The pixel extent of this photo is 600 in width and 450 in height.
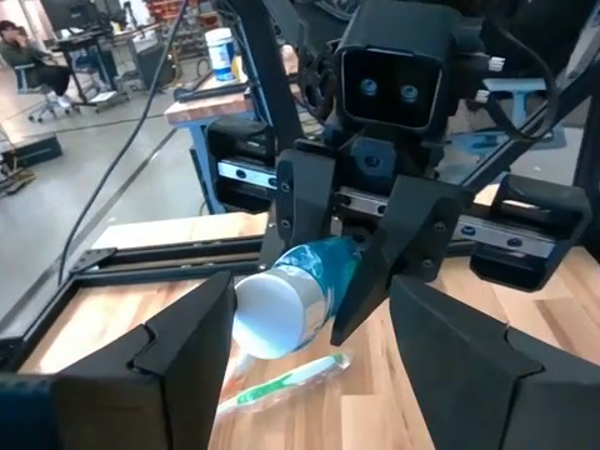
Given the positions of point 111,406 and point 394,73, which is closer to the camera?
point 111,406

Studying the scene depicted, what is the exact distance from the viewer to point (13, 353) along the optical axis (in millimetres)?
494

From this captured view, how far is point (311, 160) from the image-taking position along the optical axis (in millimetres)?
194

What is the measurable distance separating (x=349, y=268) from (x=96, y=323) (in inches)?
19.69

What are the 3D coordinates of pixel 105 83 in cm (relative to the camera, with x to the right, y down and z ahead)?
(-228.7, -166.8, 463.2)

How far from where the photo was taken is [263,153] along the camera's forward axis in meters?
0.219

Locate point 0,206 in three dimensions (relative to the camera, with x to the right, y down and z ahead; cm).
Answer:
(-247.5, -15.1, 319.6)

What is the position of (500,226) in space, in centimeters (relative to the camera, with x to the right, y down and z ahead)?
(9.2, 0.1, 18.9)

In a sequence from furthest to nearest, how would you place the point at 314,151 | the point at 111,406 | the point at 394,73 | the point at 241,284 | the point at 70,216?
1. the point at 70,216
2. the point at 314,151
3. the point at 394,73
4. the point at 241,284
5. the point at 111,406

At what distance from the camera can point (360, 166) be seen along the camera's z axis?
206 mm

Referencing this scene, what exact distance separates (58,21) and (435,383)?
17.726 feet

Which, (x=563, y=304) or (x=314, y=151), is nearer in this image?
(x=314, y=151)

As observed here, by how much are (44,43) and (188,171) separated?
2704 mm

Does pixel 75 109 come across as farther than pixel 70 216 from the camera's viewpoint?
Yes

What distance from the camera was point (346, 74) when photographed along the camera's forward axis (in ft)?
0.602

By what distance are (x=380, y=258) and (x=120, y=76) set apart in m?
5.414

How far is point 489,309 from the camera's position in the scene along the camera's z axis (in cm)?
45.8

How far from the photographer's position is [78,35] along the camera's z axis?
4351 mm

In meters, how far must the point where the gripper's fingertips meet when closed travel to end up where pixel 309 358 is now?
0.356

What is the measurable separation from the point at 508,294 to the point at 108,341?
49.4 cm

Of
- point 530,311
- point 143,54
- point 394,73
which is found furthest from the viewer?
point 143,54

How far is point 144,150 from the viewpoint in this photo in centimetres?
363.6

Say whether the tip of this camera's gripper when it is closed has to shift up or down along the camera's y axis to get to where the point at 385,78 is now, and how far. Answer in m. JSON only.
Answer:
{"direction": "up", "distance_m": 0.084}

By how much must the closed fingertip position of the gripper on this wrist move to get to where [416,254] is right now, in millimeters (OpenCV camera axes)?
(49, -6, 78)

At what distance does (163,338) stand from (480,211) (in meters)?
0.171

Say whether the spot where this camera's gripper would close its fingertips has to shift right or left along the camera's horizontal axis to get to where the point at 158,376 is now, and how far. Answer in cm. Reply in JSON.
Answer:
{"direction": "left", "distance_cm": 2.5}

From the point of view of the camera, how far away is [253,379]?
42.8 centimetres
